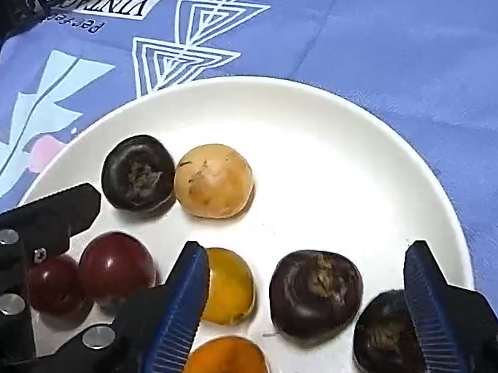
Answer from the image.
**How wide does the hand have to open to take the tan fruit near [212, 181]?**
To fit around the tan fruit near [212, 181], the fingers should spread 1.7 inches.

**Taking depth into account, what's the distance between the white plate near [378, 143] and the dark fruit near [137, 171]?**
distance from the white plate to the dark fruit near [137, 171] is roughly 5.2 inches

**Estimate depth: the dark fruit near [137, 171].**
The distance from the camera to the dark fruit near [137, 171] comes out to 9.2 inches.

